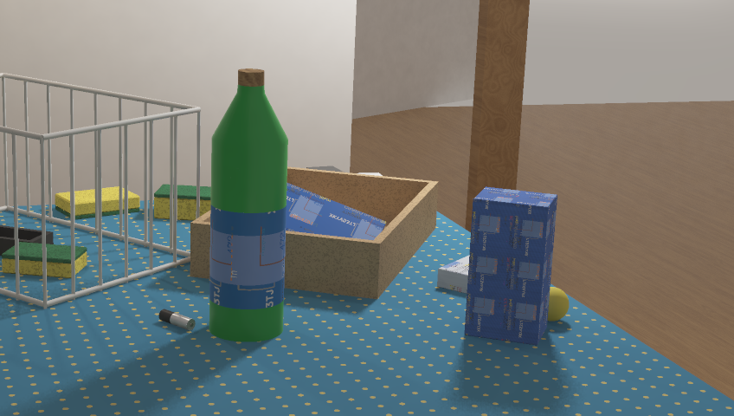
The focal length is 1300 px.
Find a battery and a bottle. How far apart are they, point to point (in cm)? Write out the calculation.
Battery: pixel (177, 319), depth ≈ 154.2 cm
Bottle: pixel (247, 217), depth ≈ 147.1 cm
Difference across the image ≈ 15.2 cm
Depth difference = 154.2 − 147.1 = 7.1 cm
Straight-line distance = √(difference across the image² + depth difference²) = √(15.2² + 7.1²) = 16.8 cm
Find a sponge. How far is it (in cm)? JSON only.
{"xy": [35, 260], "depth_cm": 171.0}
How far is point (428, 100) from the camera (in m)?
7.00
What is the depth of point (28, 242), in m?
1.78
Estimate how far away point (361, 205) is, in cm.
204.9
